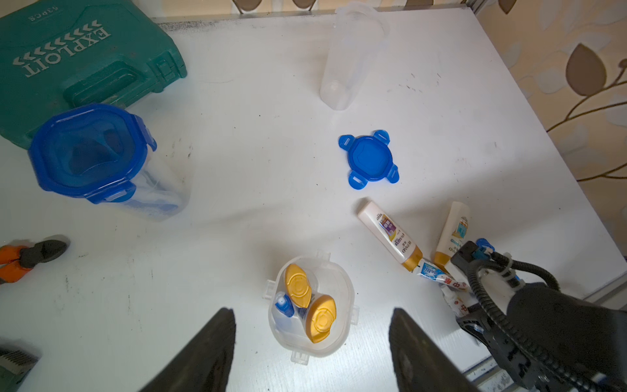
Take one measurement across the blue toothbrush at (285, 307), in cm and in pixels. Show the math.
Physical span ~ 2.5 cm
Edge pixels: (278, 293), (290, 317)
Apparent span = sqrt((290 - 278)**2 + (317 - 293)**2) = 27 px
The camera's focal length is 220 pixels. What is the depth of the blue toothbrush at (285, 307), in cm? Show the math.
Distance from the camera = focal length * physical span / apparent span = 220 * 2.5 / 27 = 20.4 cm
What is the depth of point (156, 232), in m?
0.313
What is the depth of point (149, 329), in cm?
27.9
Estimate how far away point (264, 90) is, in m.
0.414
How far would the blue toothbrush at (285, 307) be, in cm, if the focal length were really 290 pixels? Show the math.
Distance from the camera = focal length * physical span / apparent span = 290 * 2.5 / 27 = 26.9 cm
